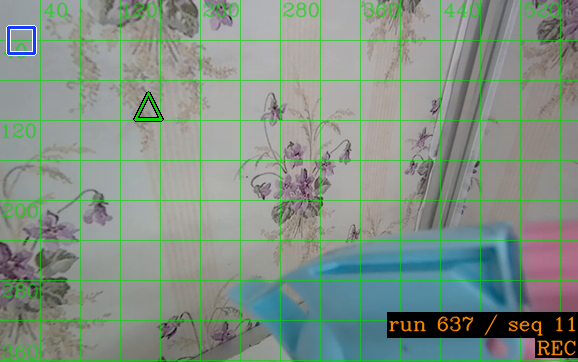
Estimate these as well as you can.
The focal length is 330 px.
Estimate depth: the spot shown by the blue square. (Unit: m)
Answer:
0.196 m
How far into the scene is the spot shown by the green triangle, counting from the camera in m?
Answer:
0.239 m
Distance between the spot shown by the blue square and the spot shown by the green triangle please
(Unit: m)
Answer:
0.067 m
